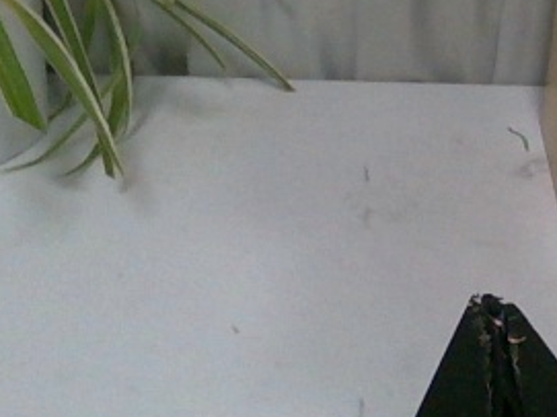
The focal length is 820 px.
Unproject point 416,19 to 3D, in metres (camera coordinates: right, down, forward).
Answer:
(0.112, -0.155, 0.654)

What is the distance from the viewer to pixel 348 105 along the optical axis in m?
0.665

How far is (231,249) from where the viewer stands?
52.9cm

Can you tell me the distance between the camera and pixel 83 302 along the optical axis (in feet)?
1.633

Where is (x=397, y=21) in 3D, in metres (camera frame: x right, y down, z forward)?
(0.098, -0.153, 0.658)

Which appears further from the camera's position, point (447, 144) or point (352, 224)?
point (447, 144)

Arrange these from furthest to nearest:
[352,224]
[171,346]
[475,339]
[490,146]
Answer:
[490,146] > [352,224] > [171,346] > [475,339]

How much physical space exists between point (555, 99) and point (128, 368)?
331 millimetres

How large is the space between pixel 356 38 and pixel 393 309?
0.931ft

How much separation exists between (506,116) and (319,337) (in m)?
0.281

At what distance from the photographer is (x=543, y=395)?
0.079 m

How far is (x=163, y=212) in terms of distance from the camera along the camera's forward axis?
0.561 m

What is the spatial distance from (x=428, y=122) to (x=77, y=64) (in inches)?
10.80

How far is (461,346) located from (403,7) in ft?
1.950

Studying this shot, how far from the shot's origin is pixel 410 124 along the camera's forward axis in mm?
640

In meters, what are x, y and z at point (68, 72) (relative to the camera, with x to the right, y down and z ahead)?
(-0.120, -0.080, 0.495)

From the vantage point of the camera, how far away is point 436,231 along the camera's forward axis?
532mm

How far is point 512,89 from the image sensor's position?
2.220 ft

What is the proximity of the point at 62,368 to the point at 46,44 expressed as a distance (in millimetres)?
185

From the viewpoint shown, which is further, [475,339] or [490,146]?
[490,146]

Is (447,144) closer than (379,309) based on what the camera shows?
No

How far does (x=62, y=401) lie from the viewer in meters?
0.441

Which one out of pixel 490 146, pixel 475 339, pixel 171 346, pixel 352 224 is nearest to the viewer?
pixel 475 339
